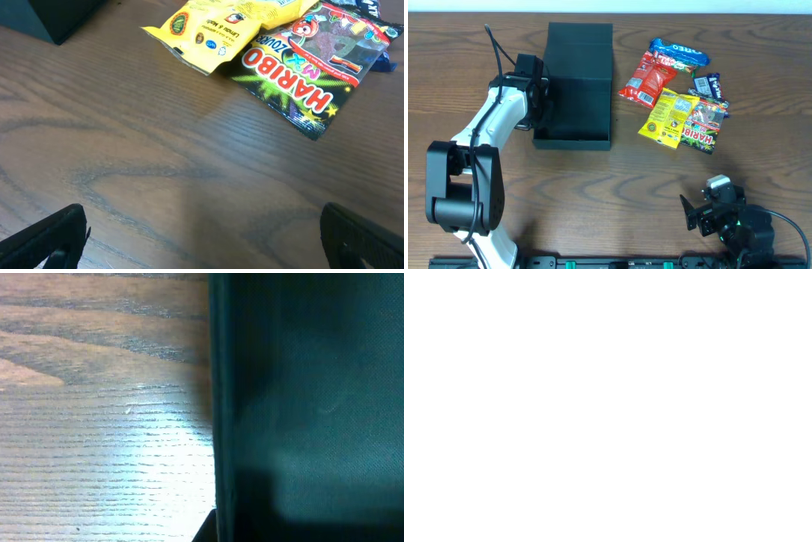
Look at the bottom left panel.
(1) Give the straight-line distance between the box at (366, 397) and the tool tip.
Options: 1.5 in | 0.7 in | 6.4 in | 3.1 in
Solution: 3.1 in
